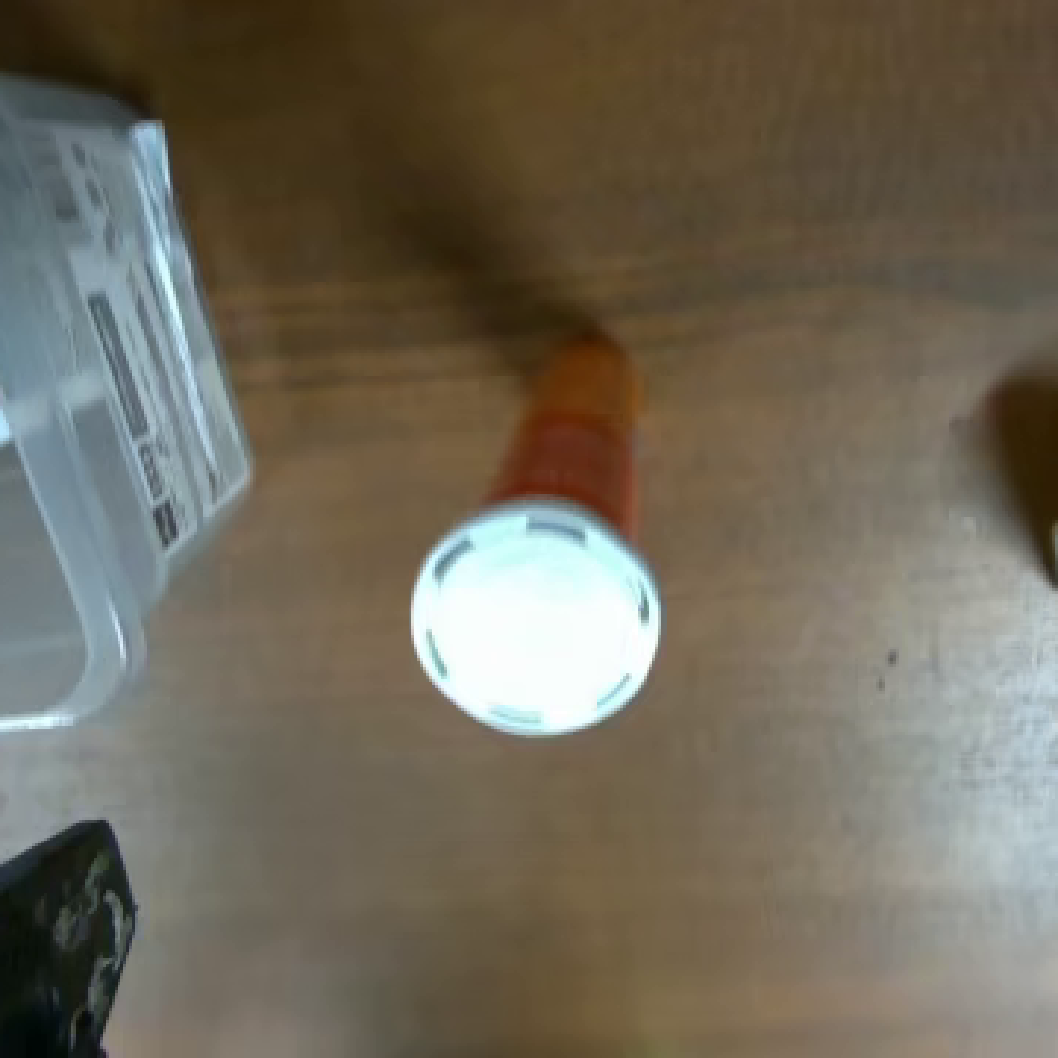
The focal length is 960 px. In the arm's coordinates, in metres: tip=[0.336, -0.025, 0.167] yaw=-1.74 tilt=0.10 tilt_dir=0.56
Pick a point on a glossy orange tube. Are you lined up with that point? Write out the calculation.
Glossy orange tube: at (577, 439)
Where the gripper would land: (584, 680)
Gap right in the image ≈ -0.004 m
Gap up in the image ≈ 0.022 m
Image right, in the arm's axes = (cos(yaw), sin(yaw)) = (cos(-1.74), sin(-1.74)) = (-0.168, -0.986)
Image up, in the arm's axes = (-sin(yaw), cos(yaw)) = (0.986, -0.168)
Move = gap right × image right + gap up × image up = -0.004 × (-0.168, -0.986) + 0.022 × (0.986, -0.168) = (0.022, 0.000) m
Goal = tip + move = (0.336, -0.025) + (0.022, 0.000) = (0.358, -0.025) m
Length of the move = √(0.022² + 0.000²) = 0.022 m
Lined up (within 0.02 m)? 0.022 ≥ 0.02, so no
